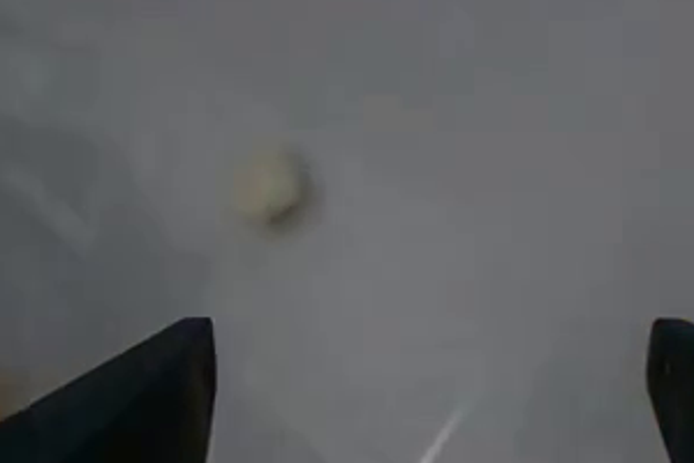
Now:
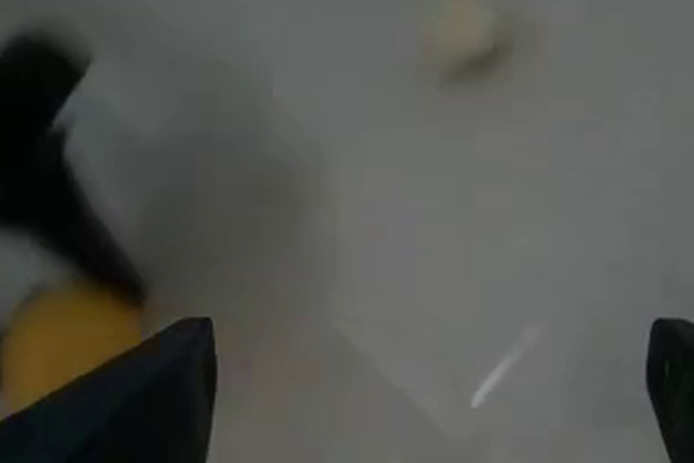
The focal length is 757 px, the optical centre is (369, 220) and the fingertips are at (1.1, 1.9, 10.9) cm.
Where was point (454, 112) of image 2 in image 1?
[268, 258]
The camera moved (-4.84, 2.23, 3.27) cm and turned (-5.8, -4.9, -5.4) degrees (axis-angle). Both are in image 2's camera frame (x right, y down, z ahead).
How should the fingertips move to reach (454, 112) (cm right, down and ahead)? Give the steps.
Match in image 1: (268, 258)
Lens distortion: small
Without the rotation = (268, 258) rotated by (5.8, 4.9, 5.4) degrees = (334, 175)
Shift in x = 334 − 454 = -120 px
Pixels from centre = 334 − 369 = -35 px
Depth = (focal length × move right − pixels from centre × move ahead) / shift = (757 × (-4.84) − (-35) × 3.27) / (-120) = (-3663.88 − (-114.45)) / (-120) = -3549.43 / (-120) = 29.6 cm
Right of the camera = (x − centre x) × depth / focal length = (454 − 369) × 29.6 / 757 = 3.3 cm
Down from the camera = (y − centre y) × depth / focal length = (112 − 220) × 29.6 / 757 = -4.2 cm
From the fingertips = (right, down, depth) − fingertips = (3.3, -4.2, 29.6) − (1.1, 1.9, 10.9) = (2.2, -6.1, 18.7) cm
If I closed now, would that point be between the fingertips? no
